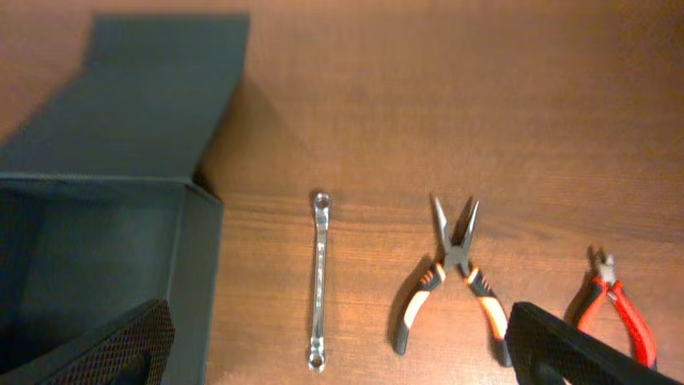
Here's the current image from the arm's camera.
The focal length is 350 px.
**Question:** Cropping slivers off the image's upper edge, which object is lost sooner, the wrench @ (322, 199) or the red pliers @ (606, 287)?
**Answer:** The wrench

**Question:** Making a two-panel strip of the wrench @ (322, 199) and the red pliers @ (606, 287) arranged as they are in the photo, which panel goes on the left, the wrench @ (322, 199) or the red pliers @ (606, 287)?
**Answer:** The wrench

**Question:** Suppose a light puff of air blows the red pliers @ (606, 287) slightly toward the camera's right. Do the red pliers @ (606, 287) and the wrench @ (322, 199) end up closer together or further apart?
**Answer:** Further apart

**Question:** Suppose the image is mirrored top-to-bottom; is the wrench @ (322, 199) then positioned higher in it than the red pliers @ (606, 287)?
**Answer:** No

